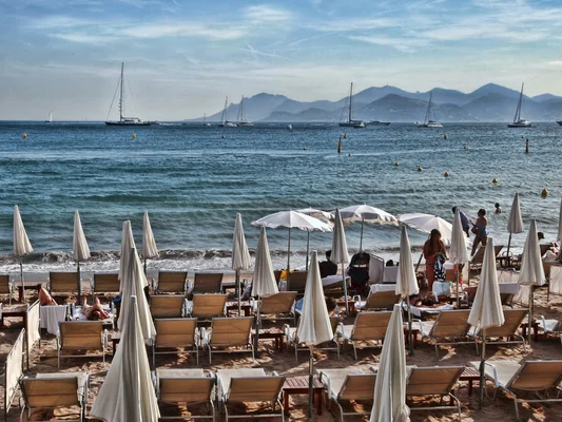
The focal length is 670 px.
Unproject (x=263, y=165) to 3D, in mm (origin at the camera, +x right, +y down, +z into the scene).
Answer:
(-1612, -4130, 60481)

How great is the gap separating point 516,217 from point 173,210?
797 inches

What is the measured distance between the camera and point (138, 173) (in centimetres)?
5191

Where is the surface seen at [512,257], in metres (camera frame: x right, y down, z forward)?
(6.14, 1.24, 17.65)

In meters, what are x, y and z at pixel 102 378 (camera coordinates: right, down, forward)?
(-2.46, 2.31, 9.33)

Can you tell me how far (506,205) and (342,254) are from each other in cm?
2553

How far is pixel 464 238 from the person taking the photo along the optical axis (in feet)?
42.6

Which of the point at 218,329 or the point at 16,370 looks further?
the point at 218,329

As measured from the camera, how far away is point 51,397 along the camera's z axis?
7556 mm

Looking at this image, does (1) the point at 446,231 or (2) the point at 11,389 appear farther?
(1) the point at 446,231

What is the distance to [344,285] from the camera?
1237 cm

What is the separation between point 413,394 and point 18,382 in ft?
15.3

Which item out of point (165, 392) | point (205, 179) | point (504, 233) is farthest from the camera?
point (205, 179)

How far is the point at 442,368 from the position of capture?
7.87 m

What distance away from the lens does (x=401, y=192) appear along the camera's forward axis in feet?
134

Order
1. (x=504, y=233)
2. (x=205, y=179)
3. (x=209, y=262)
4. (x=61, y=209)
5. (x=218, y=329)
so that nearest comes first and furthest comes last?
1. (x=218, y=329)
2. (x=209, y=262)
3. (x=504, y=233)
4. (x=61, y=209)
5. (x=205, y=179)

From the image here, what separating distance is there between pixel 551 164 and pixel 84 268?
165ft

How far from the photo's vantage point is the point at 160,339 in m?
9.90

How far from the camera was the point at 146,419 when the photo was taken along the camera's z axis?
5.59m

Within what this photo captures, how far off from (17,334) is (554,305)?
10077mm

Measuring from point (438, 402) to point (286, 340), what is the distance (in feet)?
10.2

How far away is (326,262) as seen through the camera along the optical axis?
14.5 metres

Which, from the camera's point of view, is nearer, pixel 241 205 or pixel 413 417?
pixel 413 417
